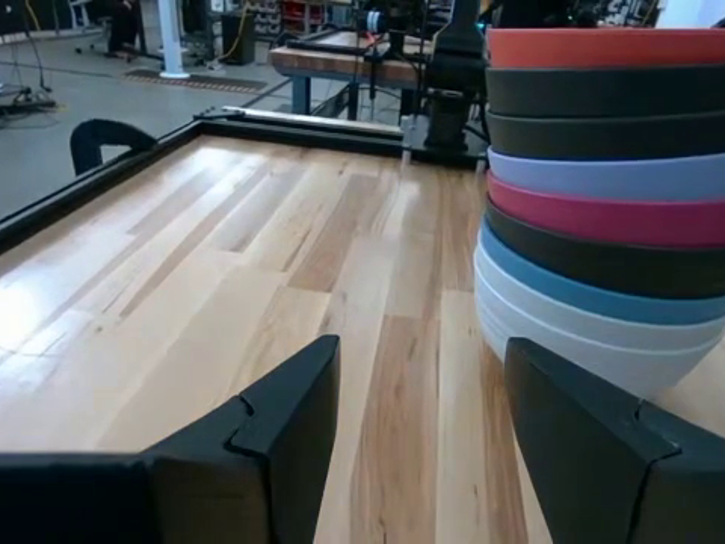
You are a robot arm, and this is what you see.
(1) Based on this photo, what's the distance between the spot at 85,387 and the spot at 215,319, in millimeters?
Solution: Just about 92 millimeters.
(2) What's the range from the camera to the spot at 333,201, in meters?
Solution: The spot at 333,201 sits about 0.560 meters away.
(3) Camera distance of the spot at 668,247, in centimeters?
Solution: Roughly 20.6 centimeters from the viewpoint.
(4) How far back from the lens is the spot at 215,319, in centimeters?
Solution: The spot at 215,319 sits about 35.7 centimeters away.
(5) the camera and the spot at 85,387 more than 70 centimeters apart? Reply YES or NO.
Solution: NO
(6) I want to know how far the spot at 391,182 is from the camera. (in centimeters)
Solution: 62.8 centimeters.
